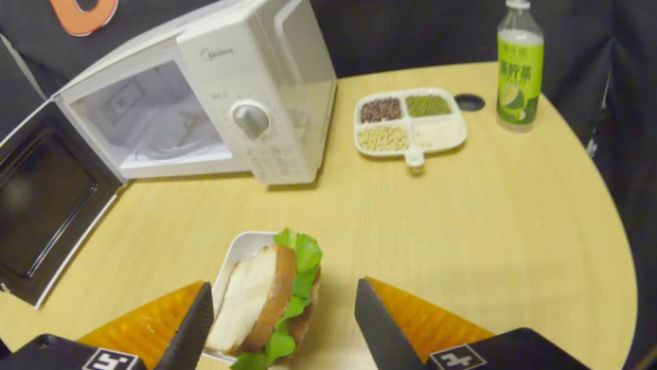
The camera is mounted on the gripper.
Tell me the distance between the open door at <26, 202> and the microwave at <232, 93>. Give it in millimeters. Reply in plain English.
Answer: approx 420 millimetres
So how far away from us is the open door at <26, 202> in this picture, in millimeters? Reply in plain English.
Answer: 307 millimetres or so.
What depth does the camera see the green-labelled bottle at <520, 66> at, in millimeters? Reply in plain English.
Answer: The depth is 298 millimetres.
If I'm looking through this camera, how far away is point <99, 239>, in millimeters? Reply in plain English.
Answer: Its depth is about 408 millimetres.
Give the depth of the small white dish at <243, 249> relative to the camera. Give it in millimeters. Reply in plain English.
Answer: 284 millimetres or so.
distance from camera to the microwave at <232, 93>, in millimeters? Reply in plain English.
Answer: Somewhere near 284 millimetres.
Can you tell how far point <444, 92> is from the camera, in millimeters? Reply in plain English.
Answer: About 454 millimetres.
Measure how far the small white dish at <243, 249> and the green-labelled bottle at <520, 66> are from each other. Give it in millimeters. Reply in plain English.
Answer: Somewhere around 409 millimetres.
